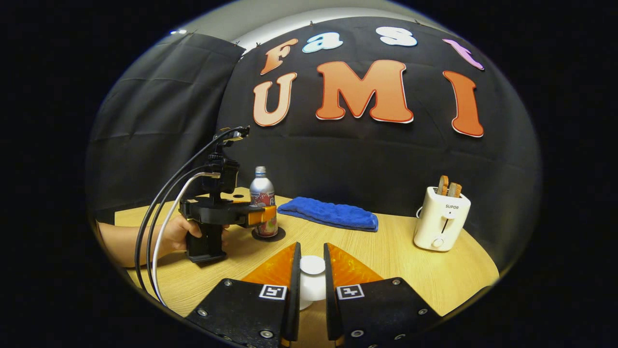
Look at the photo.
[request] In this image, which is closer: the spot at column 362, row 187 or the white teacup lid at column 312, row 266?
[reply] The white teacup lid at column 312, row 266
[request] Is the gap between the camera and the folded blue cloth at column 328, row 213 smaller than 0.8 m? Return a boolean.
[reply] True
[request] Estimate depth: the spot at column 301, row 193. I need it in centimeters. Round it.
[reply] 66 cm
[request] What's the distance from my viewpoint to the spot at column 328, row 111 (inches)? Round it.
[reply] 21 in
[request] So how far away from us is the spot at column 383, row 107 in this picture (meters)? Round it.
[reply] 0.43 m
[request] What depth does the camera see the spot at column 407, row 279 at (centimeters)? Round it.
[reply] 19 cm
